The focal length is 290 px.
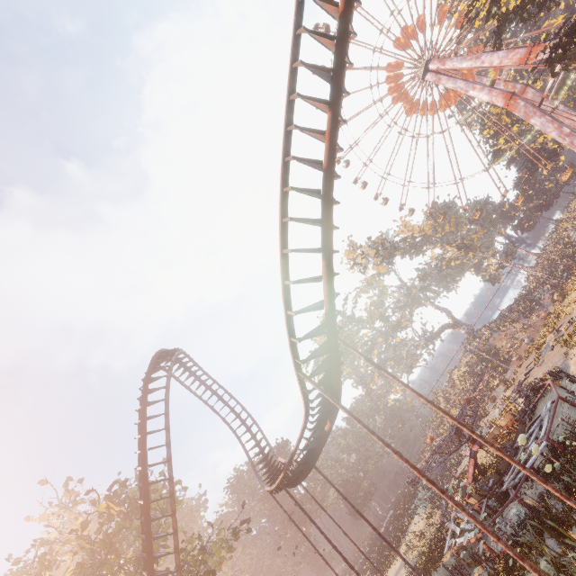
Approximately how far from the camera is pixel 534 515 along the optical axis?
12469mm

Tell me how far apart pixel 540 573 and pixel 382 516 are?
63.3 meters

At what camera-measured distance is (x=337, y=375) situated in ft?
35.1

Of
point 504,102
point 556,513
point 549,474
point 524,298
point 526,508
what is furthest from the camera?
point 524,298

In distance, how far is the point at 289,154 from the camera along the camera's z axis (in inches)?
354

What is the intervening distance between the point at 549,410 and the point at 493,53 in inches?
1549

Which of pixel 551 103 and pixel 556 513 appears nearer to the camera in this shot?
pixel 556 513

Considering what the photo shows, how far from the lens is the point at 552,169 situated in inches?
1980

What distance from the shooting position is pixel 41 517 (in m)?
21.5

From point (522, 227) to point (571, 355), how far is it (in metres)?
56.2

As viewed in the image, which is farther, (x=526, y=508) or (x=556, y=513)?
(x=526, y=508)

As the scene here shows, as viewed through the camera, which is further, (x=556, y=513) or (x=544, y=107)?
(x=544, y=107)

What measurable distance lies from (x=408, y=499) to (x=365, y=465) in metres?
34.1

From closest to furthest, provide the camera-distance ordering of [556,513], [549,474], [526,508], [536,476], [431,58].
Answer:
[536,476] → [556,513] → [526,508] → [549,474] → [431,58]

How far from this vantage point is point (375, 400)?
7131 cm

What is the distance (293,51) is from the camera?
864 centimetres

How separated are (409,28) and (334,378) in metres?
50.3

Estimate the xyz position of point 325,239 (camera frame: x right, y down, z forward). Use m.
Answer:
(1.15, -1.48, 8.88)

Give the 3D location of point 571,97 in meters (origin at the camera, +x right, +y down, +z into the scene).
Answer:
(42.66, -28.69, 43.41)

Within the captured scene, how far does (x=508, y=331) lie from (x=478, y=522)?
4442 centimetres

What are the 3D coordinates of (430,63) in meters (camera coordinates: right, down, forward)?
(19.07, -30.02, 38.50)

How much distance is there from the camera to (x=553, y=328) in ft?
96.3

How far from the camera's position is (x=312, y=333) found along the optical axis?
9.52 meters
